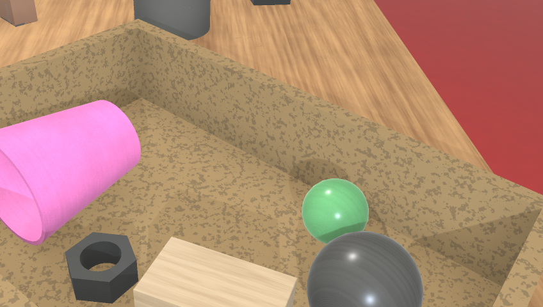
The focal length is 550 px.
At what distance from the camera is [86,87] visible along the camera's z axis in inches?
18.33

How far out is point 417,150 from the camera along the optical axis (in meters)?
0.37

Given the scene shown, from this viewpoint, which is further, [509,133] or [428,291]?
[509,133]

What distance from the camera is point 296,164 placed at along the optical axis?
440mm

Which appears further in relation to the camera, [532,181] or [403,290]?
[532,181]

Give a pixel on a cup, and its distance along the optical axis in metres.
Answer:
(61, 165), 0.339 metres

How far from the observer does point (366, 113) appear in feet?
1.79

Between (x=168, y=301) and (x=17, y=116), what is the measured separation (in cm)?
23.6

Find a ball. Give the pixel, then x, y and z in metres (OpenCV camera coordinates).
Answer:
(334, 210), at (0.038, 0.034, 0.331)

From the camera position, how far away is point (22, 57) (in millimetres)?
576

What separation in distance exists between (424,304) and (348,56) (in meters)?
0.36

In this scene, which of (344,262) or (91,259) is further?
(91,259)

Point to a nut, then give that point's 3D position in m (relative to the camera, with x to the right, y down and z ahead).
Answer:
(97, 254), at (-0.112, 0.066, 0.353)

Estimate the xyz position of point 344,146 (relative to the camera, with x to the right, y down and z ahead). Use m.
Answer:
(0.054, -0.005, 0.401)

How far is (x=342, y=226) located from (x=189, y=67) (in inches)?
8.32

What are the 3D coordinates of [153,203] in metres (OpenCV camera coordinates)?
(-0.088, 0.037, 0.410)

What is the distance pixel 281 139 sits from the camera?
17.24 inches

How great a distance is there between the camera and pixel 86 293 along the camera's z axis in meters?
0.33

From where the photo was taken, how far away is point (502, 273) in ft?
1.21

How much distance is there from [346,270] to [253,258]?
97mm
